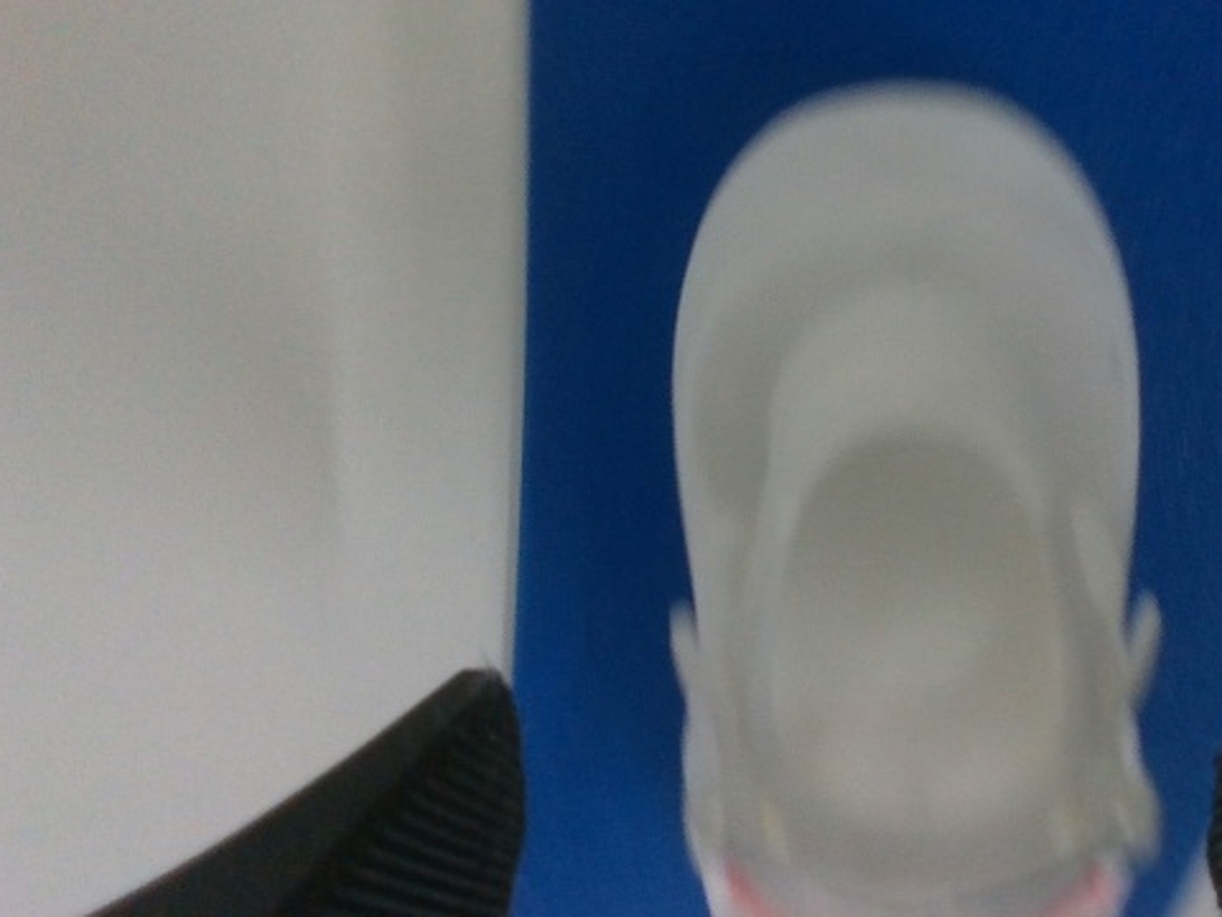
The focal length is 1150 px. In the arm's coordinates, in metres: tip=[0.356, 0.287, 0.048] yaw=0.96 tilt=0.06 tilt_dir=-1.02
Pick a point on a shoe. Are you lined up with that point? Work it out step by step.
Shoe: pixel (907, 383)
Going straight down, the gripper lands at: (852, 631)
Error right in the picture ≈ 0.006 m
Error up in the picture ≈ 0.032 m
Picture right, in the arm's axes = (cos(yaw), sin(yaw)) = (cos(0.96), sin(0.96)) = (0.574, 0.819)
Picture up, in the arm's axes = (-sin(yaw), cos(yaw)) = (-0.819, 0.574)
Move = error right × picture right + error up × picture up = 0.006 × (0.574, 0.819) + 0.032 × (-0.819, 0.574) = (-0.023, 0.023) m
New position = tip + move = (0.356, 0.287) + (-0.023, 0.023) = (0.333, 0.310) m
Distance to move = √((-0.023)² + 0.023²) = 0.033 m
Lined up (within 0.02 m)? 0.033 ≥ 0.02, so no
